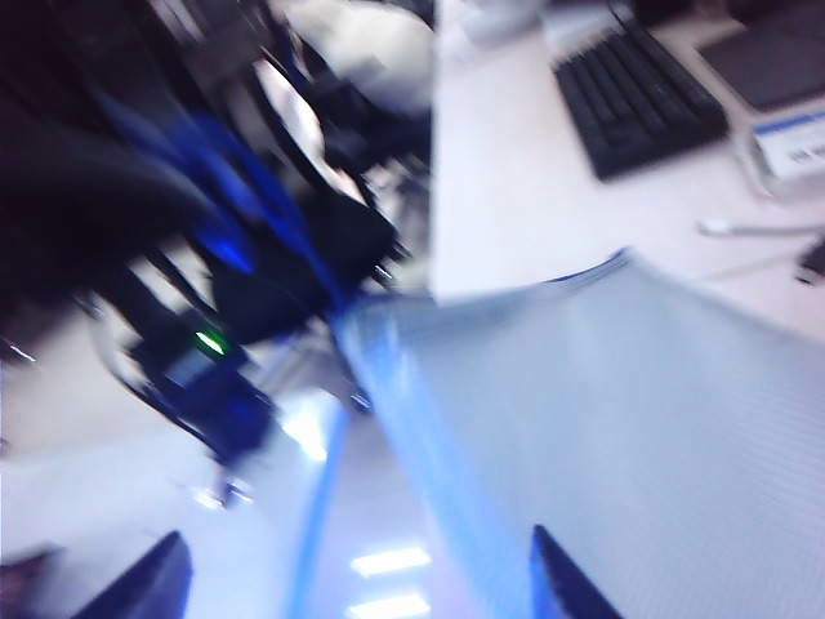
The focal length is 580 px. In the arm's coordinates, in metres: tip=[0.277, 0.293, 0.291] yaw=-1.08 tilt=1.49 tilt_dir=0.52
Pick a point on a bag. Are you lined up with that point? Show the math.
Bag: pixel (620, 427)
Where the gripper would land if lowered straight down: below the image
Error right in the image ~ 0.057 m
Error up in the image ~ 0.220 m
Image right, in the arm's axes = (cos(yaw), sin(yaw)) = (cos(-1.08), sin(-1.08)) = (0.471, -0.882)
Image up, in the arm's axes = (-sin(yaw), cos(yaw)) = (0.882, 0.471)
Move = error right * image right + error up * image up = 0.057 * (0.471, -0.882) + 0.220 * (0.882, 0.471) = (0.221, 0.053) m
Goal = tip + move = (0.277, 0.293) + (0.221, 0.053) = (0.498, 0.346) m
Distance to move = sqrt(0.221**2 + 0.053**2) = 0.227 m
Lined up (within 0.02 m)? 0.227 >= 0.02, so no
